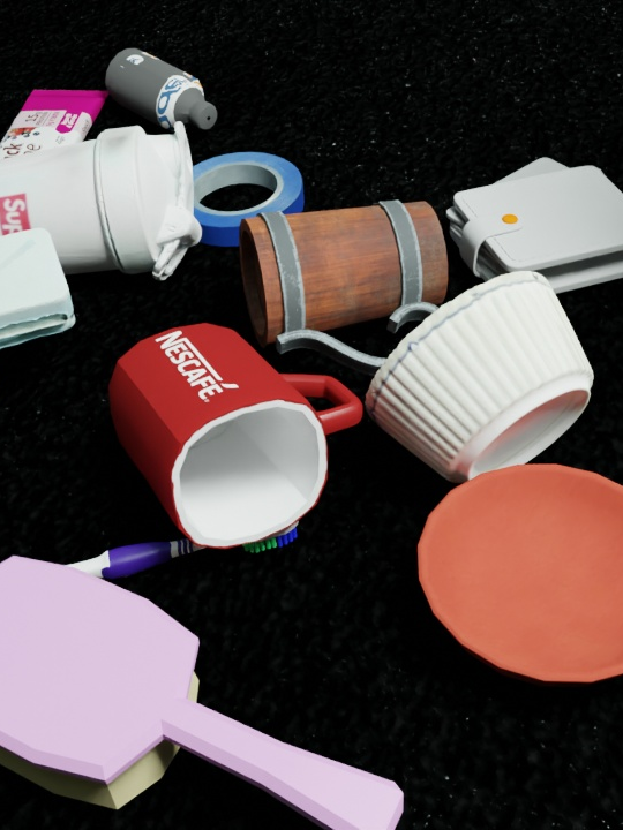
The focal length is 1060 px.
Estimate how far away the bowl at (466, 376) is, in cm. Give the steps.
Opposite edges: (384, 431), (554, 290)
Physical size ≈ 11.4 cm
Size in pixels = sqrt((554 - 384)^2 + (431 - 290)^2) = 221 px
Distance = focal length * physical size / size in pixels = 1060 * 11.4 / 221 = 54.7 cm
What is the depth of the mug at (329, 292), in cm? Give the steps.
Opposite edges: (242, 280), (448, 280)
Physical size ≈ 12.4 cm
Size in pixels = 448 - 242 = 206 px
Distance = focal length * physical size / size in pixels = 1060 * 12.4 / 206 = 63.8 cm
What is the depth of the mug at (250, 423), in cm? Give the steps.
Opposite edges: (108, 386), (322, 493)
Physical size ≈ 12.5 cm
Size in pixels = sqrt((322 - 108)^2 + (493 - 386)^2) = 239 px
Distance = focal length * physical size / size in pixels = 1060 * 12.5 / 239 = 55.4 cm
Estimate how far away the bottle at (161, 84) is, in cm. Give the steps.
Opposite edges: (109, 63), (215, 122)
Physical size ≈ 9.6 cm
Size in pixels = sqrt((215 - 109)^2 + (122 - 63)^2) = 121 px
Distance = focal length * physical size / size in pixels = 1060 * 9.6 / 121 = 84.1 cm
